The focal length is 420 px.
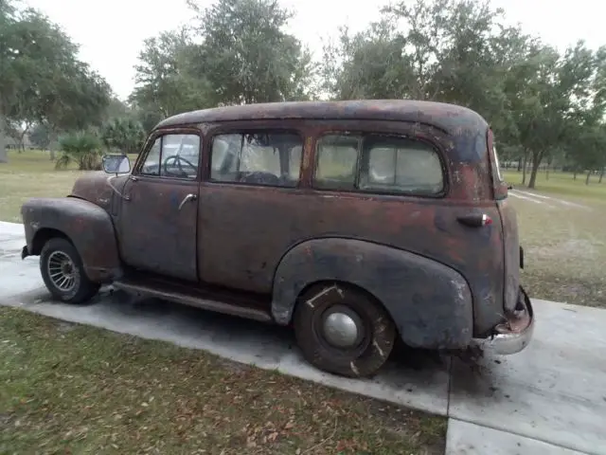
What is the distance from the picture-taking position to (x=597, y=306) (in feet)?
15.7

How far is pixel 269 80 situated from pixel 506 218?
50.0 ft

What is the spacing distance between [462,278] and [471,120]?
107 centimetres

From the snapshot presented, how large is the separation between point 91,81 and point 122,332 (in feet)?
122

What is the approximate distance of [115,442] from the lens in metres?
2.35

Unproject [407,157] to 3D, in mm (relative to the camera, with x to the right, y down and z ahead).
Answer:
(723, -481, 2896)

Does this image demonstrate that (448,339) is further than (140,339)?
No

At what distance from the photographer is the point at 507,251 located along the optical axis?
2.82m

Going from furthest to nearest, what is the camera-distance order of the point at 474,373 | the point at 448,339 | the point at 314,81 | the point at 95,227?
the point at 314,81 > the point at 95,227 > the point at 474,373 > the point at 448,339

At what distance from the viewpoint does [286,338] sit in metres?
3.78

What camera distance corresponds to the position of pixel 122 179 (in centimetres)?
413

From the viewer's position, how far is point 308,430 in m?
2.52

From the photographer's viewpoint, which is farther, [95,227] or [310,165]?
[95,227]

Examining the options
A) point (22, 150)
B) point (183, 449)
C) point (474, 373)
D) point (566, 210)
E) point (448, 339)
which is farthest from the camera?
point (22, 150)

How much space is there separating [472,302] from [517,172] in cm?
6080

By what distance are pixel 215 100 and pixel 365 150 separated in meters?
16.2

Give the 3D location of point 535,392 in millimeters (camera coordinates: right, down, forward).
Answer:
(1660, 1180, 2994)

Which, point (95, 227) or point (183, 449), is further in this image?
point (95, 227)

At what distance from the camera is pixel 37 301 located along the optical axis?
4.38m

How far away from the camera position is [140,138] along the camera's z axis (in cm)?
3831

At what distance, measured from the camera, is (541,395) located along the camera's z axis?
2.96 m

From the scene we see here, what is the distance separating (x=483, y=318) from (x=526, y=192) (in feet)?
76.1

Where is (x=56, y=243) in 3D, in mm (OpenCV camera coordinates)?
(-2537, 161, 4312)
